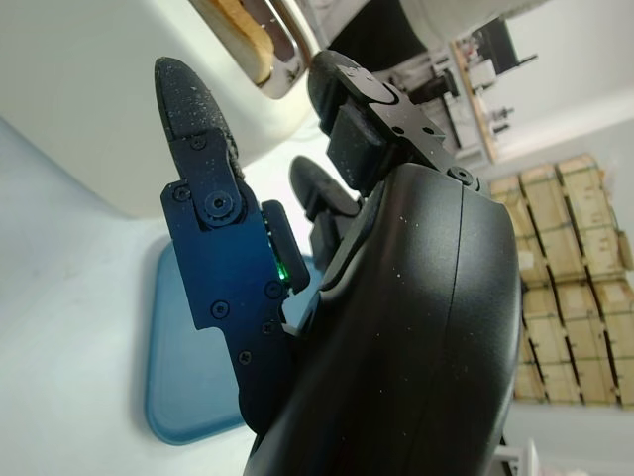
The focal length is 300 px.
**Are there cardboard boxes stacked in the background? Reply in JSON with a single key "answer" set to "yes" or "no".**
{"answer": "yes"}

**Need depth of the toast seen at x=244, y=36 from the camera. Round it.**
about 0.15 m

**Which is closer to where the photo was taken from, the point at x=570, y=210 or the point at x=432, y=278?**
the point at x=432, y=278

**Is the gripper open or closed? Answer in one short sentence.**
The gripper is open.

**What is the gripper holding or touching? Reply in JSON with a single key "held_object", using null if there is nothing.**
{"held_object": null}

